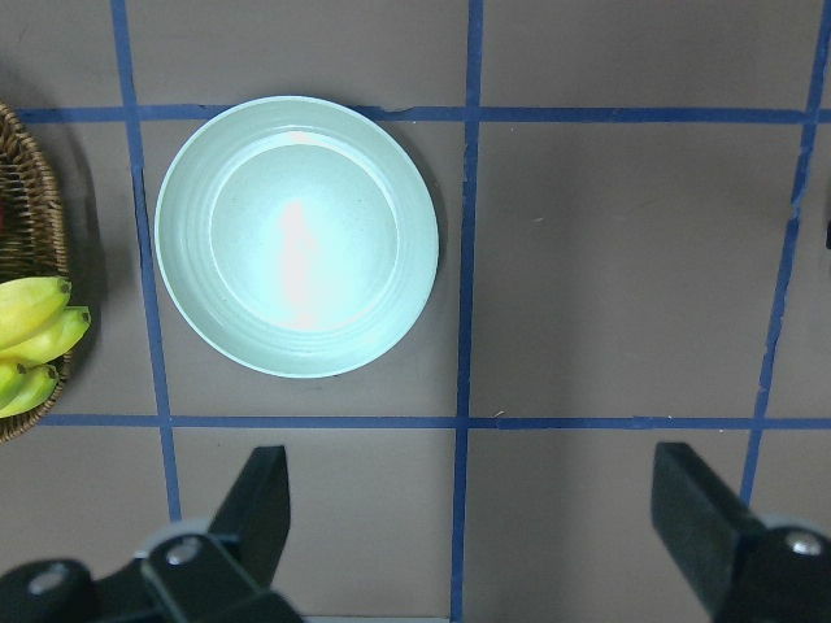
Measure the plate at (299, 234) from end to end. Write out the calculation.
True size: about 19.6 cm
Opposite edges: (155, 236), (436, 236)
Size in the image = 436 - 155 = 281 px
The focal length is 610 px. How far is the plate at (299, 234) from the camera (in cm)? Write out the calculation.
Depth = focal length * true size / size in the image = 610 * 19.6 / 281 = 42.5 cm
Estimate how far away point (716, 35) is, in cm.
41.1
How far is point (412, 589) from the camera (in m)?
0.536
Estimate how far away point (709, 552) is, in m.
0.115
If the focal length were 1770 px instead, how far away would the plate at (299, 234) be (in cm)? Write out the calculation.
Depth = focal length * true size / size in the image = 1770 * 19.6 / 281 = 123.5 cm
